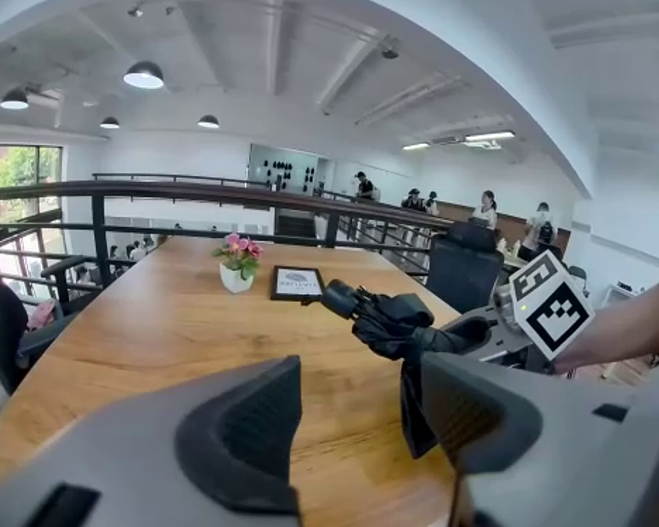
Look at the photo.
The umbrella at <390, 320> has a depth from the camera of 0.236 m.
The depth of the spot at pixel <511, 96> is 1.028 m.
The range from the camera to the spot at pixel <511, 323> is 0.171 m.
